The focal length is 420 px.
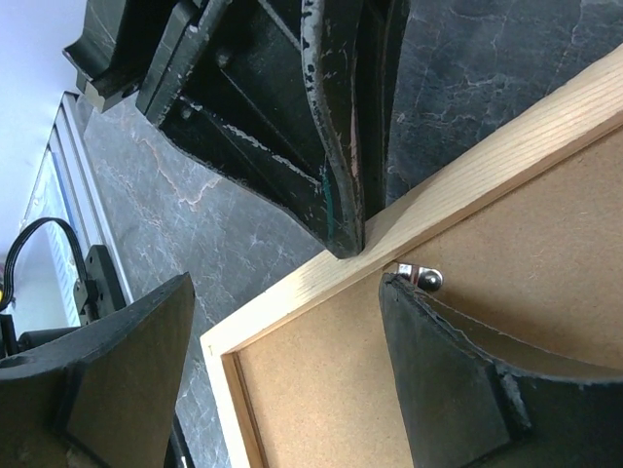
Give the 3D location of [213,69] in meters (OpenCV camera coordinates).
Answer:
(-0.026, -0.044, 0.112)

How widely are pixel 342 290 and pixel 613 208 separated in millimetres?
93

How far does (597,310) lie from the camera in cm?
11.3

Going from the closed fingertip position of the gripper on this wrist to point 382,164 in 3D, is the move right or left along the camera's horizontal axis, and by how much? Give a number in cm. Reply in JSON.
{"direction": "right", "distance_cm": 3.2}

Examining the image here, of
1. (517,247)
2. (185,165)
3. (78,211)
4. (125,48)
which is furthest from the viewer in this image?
(78,211)

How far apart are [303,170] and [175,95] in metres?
0.04

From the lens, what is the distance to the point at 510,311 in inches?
5.01

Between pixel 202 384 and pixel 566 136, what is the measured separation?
0.22 meters

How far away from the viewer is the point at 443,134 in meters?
0.15

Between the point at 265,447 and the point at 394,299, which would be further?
the point at 265,447

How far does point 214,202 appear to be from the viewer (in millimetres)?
251

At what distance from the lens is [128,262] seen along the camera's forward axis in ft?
1.07

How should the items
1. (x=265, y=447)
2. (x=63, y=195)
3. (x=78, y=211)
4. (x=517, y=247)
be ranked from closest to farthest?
(x=517, y=247) < (x=265, y=447) < (x=78, y=211) < (x=63, y=195)

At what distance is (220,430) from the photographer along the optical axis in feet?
0.78

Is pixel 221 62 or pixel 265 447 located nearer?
pixel 221 62

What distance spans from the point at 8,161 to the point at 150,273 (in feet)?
1.08

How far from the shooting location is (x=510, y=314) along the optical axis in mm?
127

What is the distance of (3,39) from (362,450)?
48.8cm

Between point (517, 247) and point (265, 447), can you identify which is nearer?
point (517, 247)

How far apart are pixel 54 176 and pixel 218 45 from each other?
450 millimetres

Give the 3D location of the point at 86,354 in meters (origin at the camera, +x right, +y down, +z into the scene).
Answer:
(-0.042, 0.023, 0.076)

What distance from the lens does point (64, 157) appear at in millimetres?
444

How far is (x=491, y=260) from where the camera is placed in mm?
132

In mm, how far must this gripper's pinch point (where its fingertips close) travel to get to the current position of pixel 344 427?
65

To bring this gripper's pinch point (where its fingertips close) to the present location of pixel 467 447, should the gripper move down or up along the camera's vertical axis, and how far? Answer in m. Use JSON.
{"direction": "down", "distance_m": 0.022}

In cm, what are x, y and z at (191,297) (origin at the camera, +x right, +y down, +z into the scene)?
(-4.1, 2.2, 14.2)

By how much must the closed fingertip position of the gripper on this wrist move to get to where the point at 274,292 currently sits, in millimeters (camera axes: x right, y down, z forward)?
(-7, 8, 38)
